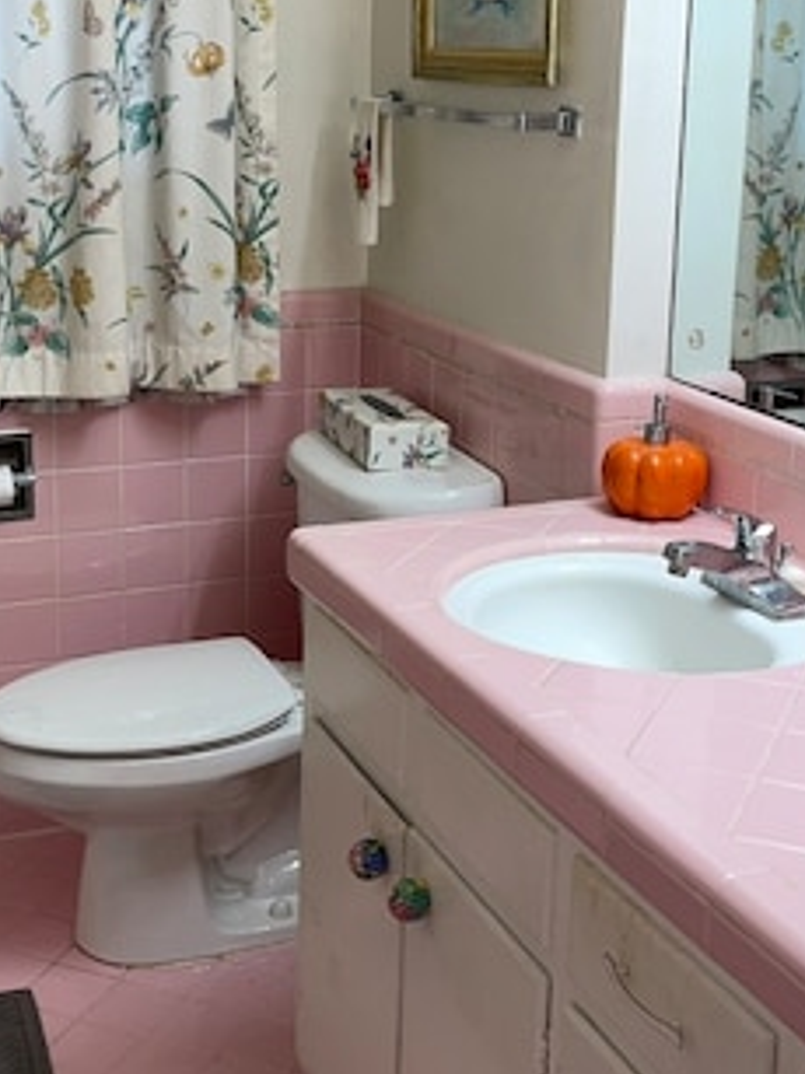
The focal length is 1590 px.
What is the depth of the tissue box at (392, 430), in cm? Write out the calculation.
Edge pixels: (318, 426), (450, 432)
Actual size ≈ 20.2 cm
Size in pixels = sqrt((450 - 318)^2 + (432 - 426)^2) = 132 px
Distance = focal length * actual size / size in pixels = 1590 * 20.2 / 132 = 243.3 cm
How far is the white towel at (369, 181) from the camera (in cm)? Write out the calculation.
Edge pixels: (372, 97), (370, 246)
Actual size ≈ 25.0 cm
Size in pixels = sqrt((372 - 370)^2 + (246 - 97)^2) = 149 px
Distance = focal length * actual size / size in pixels = 1590 * 25.0 / 149 = 266.8 cm
